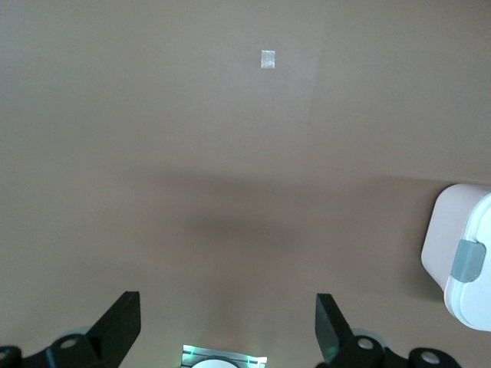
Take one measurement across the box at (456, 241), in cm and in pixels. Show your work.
Physical size ≈ 22.4 cm
Opposite edges: (456, 185), (456, 317)
Size in pixels = 317 - 185 = 132 px
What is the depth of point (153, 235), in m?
0.616
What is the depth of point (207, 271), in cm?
63.3
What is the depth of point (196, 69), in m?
0.530
